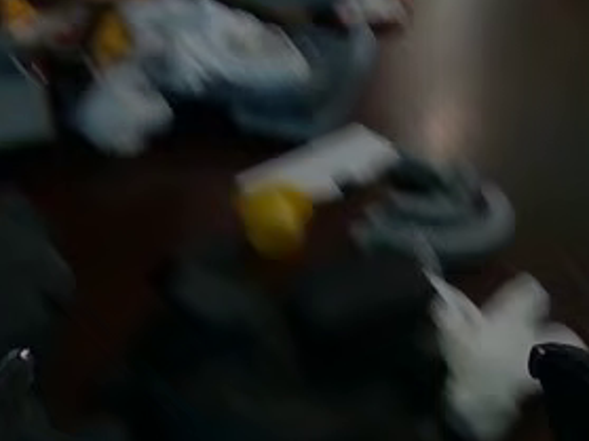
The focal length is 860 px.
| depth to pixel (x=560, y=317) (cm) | 34.5 |
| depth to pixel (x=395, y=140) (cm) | 44.7 |
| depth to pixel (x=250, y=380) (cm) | 24.6 |
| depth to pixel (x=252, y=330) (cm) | 24.9 |
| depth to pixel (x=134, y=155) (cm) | 42.3 |
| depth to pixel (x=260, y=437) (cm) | 23.4 |
